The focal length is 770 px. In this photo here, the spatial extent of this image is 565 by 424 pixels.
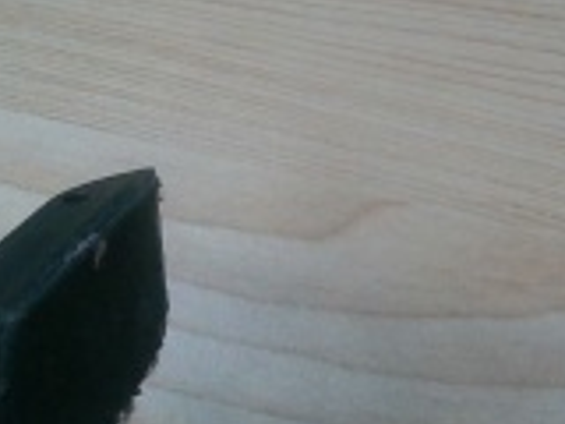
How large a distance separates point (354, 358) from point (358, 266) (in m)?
0.02

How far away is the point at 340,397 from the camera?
0.13 m

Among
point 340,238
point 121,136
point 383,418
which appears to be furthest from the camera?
point 121,136

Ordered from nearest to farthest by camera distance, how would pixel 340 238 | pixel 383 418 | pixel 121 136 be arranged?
pixel 383 418 < pixel 340 238 < pixel 121 136

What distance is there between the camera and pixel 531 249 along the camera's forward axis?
0.460ft

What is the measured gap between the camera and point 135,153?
0.550ft

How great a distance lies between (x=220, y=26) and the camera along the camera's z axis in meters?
0.19

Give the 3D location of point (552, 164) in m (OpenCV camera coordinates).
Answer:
(0.055, -0.010, 0.151)

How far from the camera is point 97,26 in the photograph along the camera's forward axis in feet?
0.64

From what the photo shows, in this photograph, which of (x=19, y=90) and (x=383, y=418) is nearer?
(x=383, y=418)

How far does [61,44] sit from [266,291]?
0.09 meters

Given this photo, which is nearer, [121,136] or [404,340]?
[404,340]

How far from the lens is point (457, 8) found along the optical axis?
184 millimetres

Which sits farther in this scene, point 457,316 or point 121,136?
point 121,136

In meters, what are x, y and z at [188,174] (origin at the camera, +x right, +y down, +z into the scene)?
(-0.019, -0.008, 0.162)

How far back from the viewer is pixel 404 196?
0.15 meters

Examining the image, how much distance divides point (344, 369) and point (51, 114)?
0.09m

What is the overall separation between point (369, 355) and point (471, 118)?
0.06 metres

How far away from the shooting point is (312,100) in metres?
0.17

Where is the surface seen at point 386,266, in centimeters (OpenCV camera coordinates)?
(2.0, 1.0, 14.2)

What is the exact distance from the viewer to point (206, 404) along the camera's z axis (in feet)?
0.43

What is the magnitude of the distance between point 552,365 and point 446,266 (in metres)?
0.03
